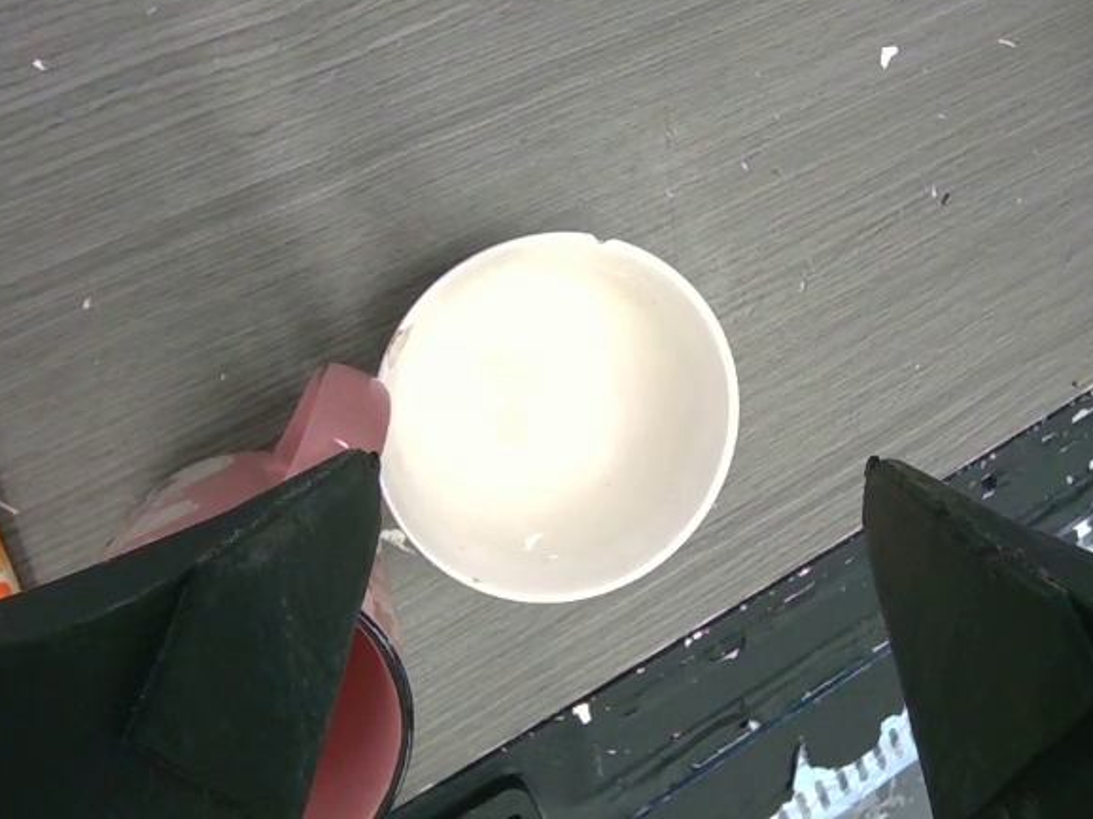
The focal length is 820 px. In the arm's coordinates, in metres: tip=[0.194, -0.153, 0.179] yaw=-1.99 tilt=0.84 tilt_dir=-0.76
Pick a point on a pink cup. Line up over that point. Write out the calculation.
Pink cup: pixel (341, 417)
Going straight down, the gripper lands at: (475, 381)
Offset right in the image ≈ -0.046 m
Offset up in the image ≈ 0.003 m
Image right, in the arm's axes = (cos(yaw), sin(yaw)) = (cos(-1.99), sin(-1.99)) = (-0.407, -0.913)
Image up, in the arm's axes = (-sin(yaw), cos(yaw)) = (0.913, -0.407)
Move = offset right · image right + offset up · image up = -0.046 · (-0.407, -0.913) + 0.003 · (0.913, -0.407) = (0.021, 0.041) m
New position = tip + move = (0.194, -0.153) + (0.021, 0.041) = (0.215, -0.112) m
Distance to move = √(0.021² + 0.041²) = 0.046 m
Already lined up (within 0.02 m)? 0.046 ≥ 0.02, so no
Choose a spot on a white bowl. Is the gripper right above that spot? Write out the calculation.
White bowl: pixel (558, 375)
Going straight down, the gripper lands at: (475, 381)
Offset right in the image ≈ 0.031 m
Offset up in the image ≈ 0.002 m
Image right, in the arm's axes = (cos(yaw), sin(yaw)) = (cos(-1.99), sin(-1.99)) = (-0.407, -0.913)
Image up, in the arm's axes = (-sin(yaw), cos(yaw)) = (0.913, -0.407)
Move = offset right · image right + offset up · image up = 0.031 · (-0.407, -0.913) + 0.002 · (0.913, -0.407) = (-0.011, -0.029) m
New position = tip + move = (0.194, -0.153) + (-0.011, -0.029) = (0.183, -0.182) m
Distance to move = √((-0.011)² + (-0.029)²) = 0.031 m
Lined up (within 0.02 m)? 0.031 ≥ 0.02, so no
